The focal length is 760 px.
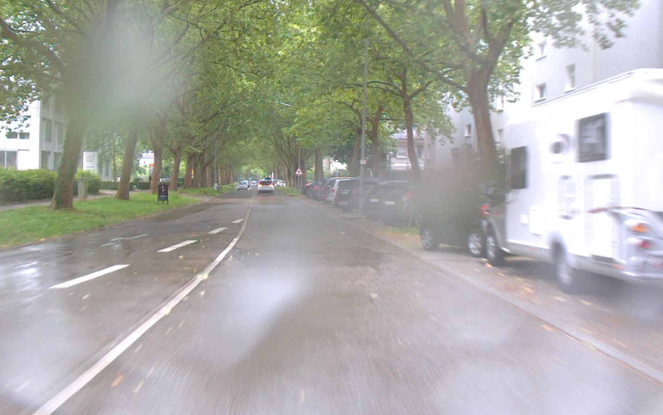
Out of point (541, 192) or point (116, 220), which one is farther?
point (116, 220)

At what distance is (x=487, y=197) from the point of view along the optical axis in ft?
46.7

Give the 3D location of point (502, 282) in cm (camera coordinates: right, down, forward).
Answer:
(266, 111, 1190)

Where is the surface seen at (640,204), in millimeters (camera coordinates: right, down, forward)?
(3506, -31, 8643)

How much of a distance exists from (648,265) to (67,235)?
19140 millimetres

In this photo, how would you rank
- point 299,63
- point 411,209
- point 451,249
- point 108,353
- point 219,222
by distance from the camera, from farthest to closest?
point 299,63 > point 219,222 > point 411,209 > point 451,249 > point 108,353

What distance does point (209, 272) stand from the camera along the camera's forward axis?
1328cm

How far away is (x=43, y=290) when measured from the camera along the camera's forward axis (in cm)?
1131

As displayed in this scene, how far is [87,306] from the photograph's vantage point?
9678 mm

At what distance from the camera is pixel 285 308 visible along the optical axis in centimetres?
938

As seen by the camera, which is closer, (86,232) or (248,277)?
(248,277)

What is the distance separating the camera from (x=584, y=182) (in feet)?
32.4

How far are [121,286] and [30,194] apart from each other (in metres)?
34.2

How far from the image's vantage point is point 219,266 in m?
14.2

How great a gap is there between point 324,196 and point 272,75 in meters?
9.08

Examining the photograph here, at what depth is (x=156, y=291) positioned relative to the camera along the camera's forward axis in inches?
433

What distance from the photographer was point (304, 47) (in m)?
43.4

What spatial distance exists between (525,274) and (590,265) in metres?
3.16

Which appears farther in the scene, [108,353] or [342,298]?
[342,298]

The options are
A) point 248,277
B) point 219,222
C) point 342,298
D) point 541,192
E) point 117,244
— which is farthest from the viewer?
point 219,222

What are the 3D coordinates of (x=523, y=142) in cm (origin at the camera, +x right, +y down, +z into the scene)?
(312, -101, 1237)

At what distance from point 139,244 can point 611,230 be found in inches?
534

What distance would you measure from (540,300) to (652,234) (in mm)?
1940
